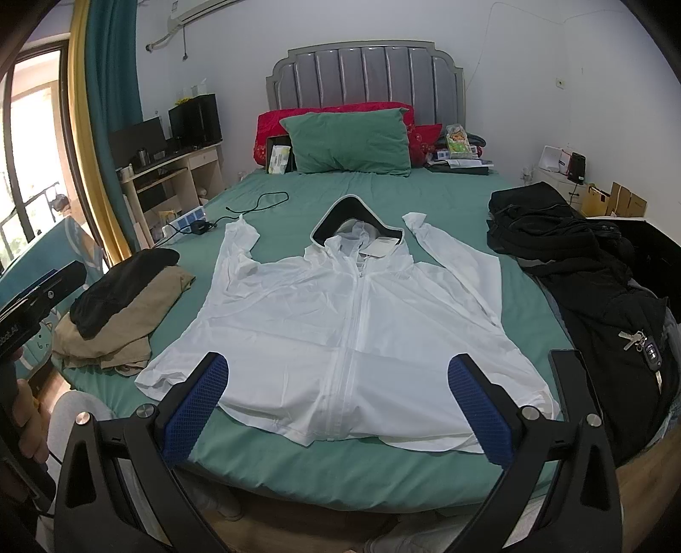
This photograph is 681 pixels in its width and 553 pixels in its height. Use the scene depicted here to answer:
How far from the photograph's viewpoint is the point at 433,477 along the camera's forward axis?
0.558ft

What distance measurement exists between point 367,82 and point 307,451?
1.92m

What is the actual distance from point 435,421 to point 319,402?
0.11 metres

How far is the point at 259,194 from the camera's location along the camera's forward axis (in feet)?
3.44

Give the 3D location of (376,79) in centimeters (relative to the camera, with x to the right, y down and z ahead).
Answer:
(24.6, -135.7, 136.9)

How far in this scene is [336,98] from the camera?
1496mm

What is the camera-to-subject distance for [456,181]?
1024 millimetres

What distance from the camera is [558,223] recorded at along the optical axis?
18.76 inches

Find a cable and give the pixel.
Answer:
(260, 204)

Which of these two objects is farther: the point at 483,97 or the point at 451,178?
the point at 483,97

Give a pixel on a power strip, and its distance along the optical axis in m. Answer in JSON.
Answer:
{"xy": [187, 221], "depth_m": 0.751}

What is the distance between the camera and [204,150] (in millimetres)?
1565

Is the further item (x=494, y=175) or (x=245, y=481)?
(x=494, y=175)

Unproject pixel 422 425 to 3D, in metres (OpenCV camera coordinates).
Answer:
(0.075, 0.130, 0.202)

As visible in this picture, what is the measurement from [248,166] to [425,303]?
6.517 ft

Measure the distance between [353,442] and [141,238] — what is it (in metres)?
1.71

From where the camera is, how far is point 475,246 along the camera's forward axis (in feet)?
1.87

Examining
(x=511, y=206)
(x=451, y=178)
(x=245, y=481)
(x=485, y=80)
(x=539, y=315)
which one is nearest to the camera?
(x=245, y=481)

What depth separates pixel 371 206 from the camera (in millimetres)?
806
